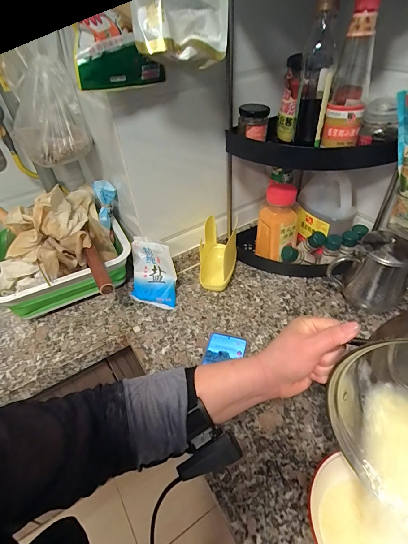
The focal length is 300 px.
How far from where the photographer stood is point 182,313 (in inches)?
26.94

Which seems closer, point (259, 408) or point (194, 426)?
point (194, 426)

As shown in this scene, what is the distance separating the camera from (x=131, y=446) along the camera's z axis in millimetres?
316

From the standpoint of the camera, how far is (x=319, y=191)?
707 millimetres

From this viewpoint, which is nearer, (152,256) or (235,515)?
(235,515)

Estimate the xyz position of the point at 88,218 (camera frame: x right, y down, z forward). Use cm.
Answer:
(-26.6, -12.3, 69.9)

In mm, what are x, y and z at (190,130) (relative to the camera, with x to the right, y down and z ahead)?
(-27, -284, 608)

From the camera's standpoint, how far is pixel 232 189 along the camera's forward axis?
2.453 feet

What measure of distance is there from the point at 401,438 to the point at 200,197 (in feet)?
1.854

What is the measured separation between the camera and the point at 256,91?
668mm

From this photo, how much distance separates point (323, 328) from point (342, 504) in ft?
0.845

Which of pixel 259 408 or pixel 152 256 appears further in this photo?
pixel 152 256

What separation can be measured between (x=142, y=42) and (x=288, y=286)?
0.553 metres

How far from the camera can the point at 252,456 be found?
1.536ft

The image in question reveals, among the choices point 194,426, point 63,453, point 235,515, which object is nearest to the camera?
point 63,453

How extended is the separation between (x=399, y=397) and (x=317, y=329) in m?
0.184

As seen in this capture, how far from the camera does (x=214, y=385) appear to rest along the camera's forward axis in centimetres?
33.7

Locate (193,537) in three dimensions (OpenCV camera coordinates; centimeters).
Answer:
(-3.6, 91.3, 104.1)

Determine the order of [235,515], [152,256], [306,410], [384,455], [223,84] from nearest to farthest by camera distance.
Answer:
[384,455] → [235,515] → [306,410] → [223,84] → [152,256]

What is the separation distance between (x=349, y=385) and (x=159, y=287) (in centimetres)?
44.8

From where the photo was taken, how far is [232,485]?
1.453 ft

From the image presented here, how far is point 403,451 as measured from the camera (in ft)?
1.173

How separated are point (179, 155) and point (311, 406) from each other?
537 millimetres
